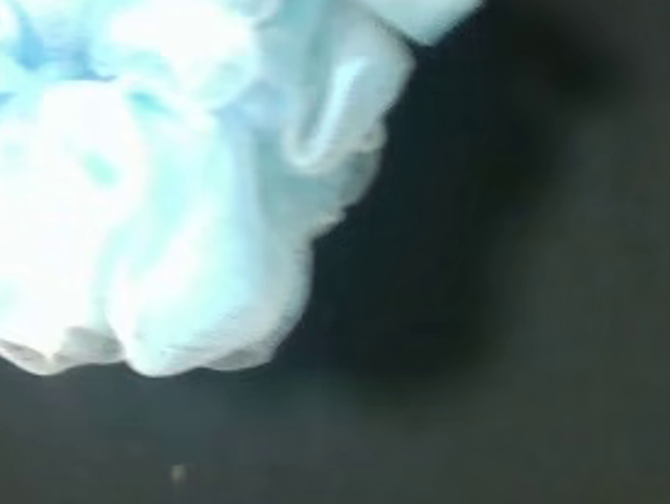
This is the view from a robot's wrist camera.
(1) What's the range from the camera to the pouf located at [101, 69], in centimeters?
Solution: 32.3 cm
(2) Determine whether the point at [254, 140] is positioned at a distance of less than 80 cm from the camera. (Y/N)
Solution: Y
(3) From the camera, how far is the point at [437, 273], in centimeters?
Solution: 41.0 cm
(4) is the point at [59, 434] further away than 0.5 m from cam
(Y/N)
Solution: N
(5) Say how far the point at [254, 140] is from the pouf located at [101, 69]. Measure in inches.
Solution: 1.4 in
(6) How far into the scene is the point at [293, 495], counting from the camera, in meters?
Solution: 0.408 m
